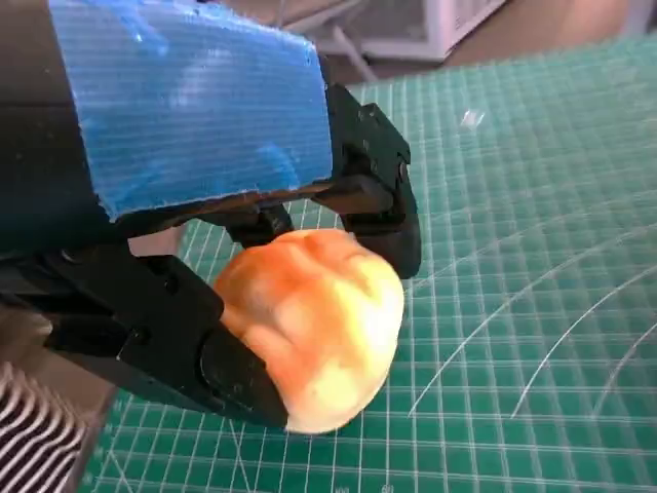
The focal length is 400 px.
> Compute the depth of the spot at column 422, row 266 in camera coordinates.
approximately 0.187 m
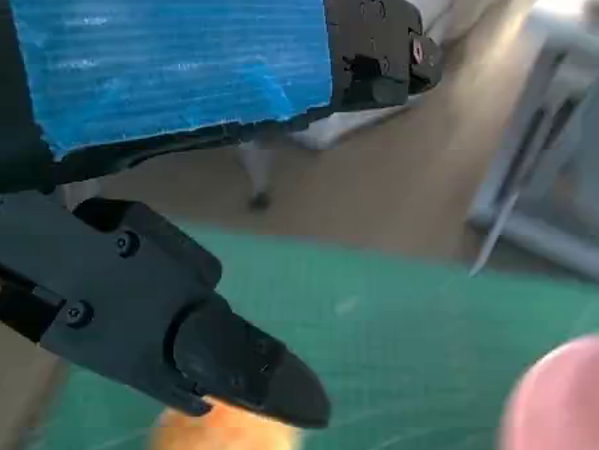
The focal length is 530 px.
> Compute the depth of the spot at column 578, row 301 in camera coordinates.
approximately 0.442 m
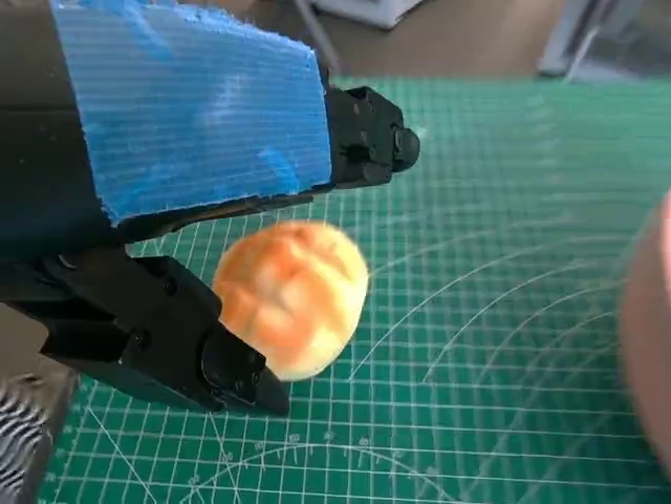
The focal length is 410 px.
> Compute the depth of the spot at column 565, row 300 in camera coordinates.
approximately 0.214 m
